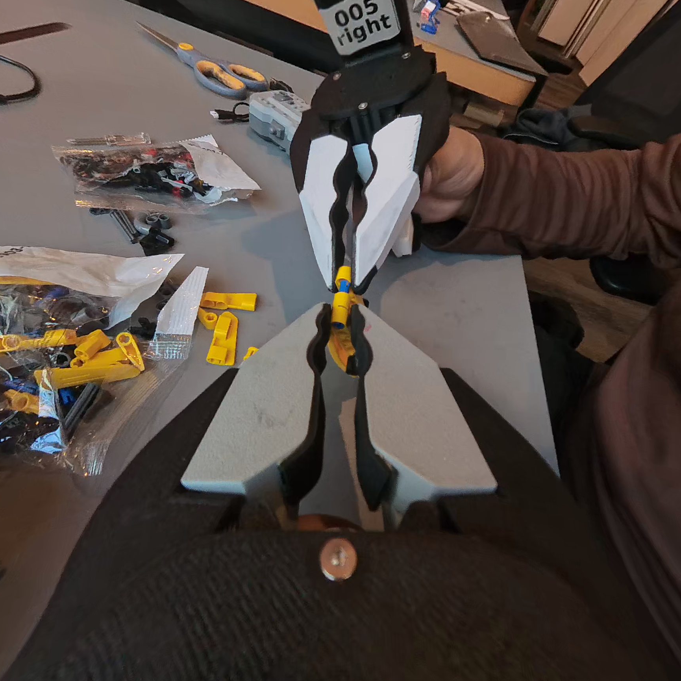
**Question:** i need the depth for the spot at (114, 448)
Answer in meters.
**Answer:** 0.150 m

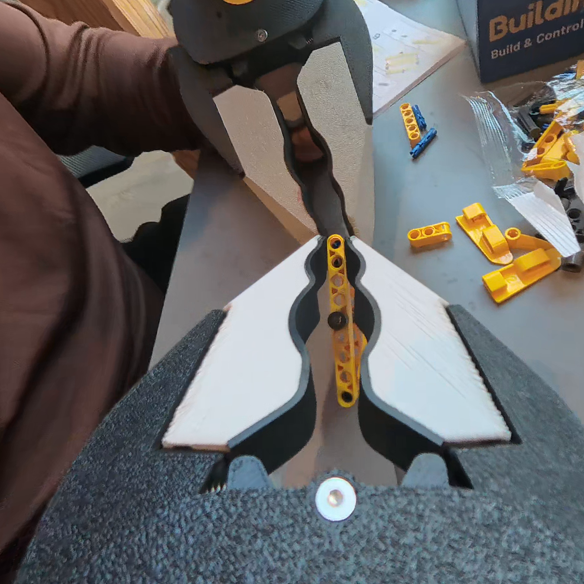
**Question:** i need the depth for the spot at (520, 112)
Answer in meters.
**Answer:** 0.189 m

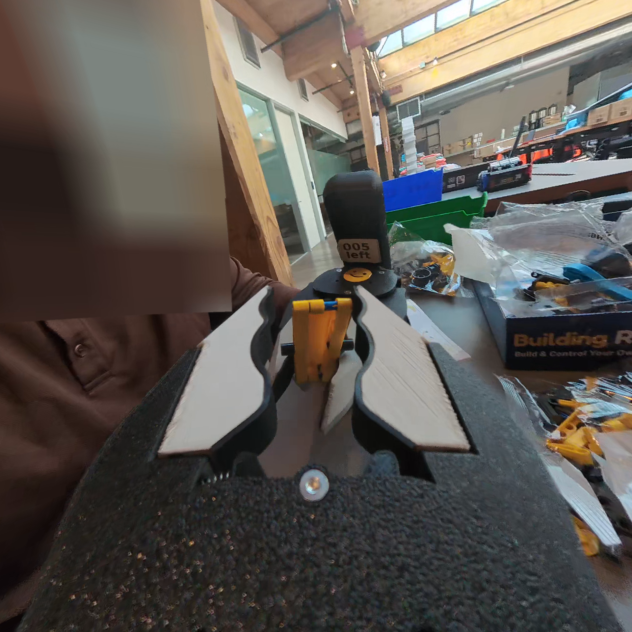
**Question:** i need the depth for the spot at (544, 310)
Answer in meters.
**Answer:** 0.250 m

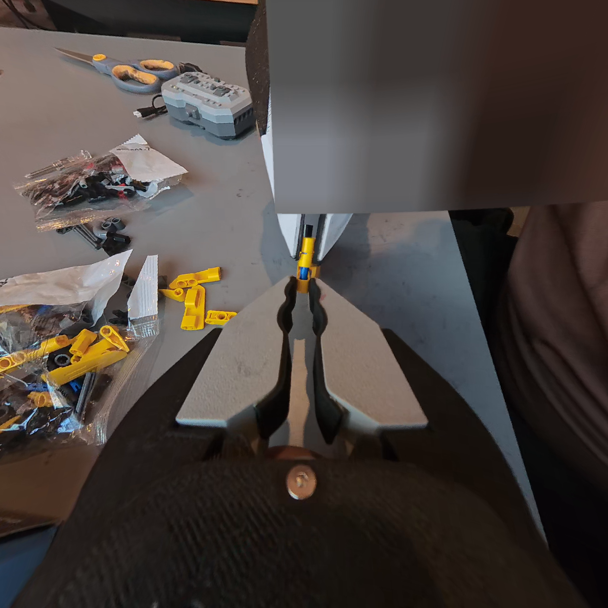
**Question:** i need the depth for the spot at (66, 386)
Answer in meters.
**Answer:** 0.155 m

